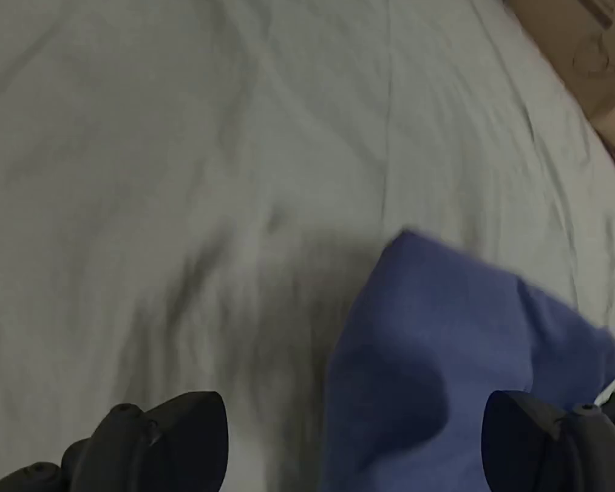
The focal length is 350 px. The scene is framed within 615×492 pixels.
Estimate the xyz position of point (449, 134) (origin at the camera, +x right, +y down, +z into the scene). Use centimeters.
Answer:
(11.8, -9.5, 26.5)

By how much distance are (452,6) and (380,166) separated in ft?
1.593

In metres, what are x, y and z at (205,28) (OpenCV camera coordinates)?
(-0.075, -0.149, 0.205)

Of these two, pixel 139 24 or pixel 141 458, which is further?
pixel 139 24

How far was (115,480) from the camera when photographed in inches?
2.06

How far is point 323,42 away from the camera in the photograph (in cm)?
24.9

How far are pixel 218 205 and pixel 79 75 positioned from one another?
11.8 cm

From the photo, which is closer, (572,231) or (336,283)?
(336,283)

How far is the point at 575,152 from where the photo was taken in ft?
1.402

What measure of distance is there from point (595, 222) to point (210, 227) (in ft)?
1.557

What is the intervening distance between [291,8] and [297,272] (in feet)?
0.781

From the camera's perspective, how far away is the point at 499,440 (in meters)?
0.082

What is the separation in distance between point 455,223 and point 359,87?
123mm

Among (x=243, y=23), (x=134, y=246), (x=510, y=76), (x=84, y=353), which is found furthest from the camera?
(x=510, y=76)

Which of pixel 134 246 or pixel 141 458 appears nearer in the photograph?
pixel 141 458

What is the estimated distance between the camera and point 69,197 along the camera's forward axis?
5.15 inches

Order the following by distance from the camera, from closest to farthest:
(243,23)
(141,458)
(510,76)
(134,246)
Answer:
1. (141,458)
2. (134,246)
3. (243,23)
4. (510,76)

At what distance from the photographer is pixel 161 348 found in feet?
0.405

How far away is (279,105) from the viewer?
200 mm

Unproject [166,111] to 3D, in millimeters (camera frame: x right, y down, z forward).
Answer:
(-77, -71, 167)

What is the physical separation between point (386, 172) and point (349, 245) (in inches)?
2.51

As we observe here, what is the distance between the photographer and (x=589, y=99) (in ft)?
1.961

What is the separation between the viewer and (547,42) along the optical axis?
0.697 meters
